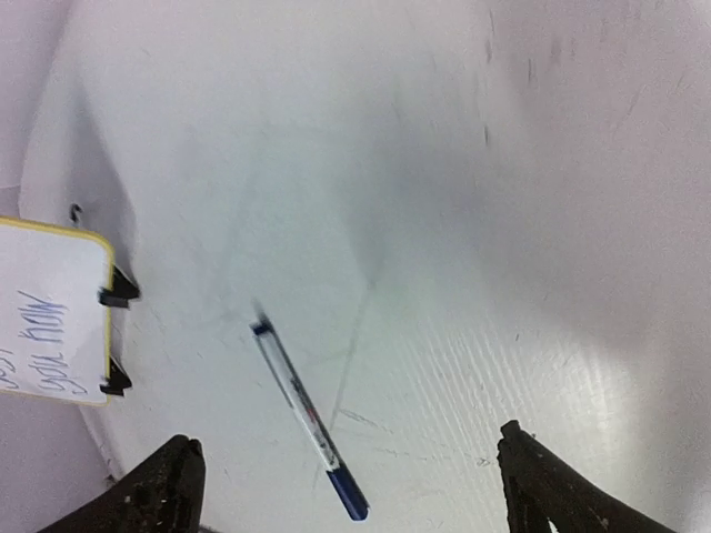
depth of the spot at pixel (657, 320): 11 cm
the spot at pixel (350, 475) depth from viewpoint: 23 cm
nearest pick (the spot at pixel (509, 39), the spot at pixel (511, 435)): The spot at pixel (511, 435)
the spot at pixel (262, 60) observed depth: 18 cm
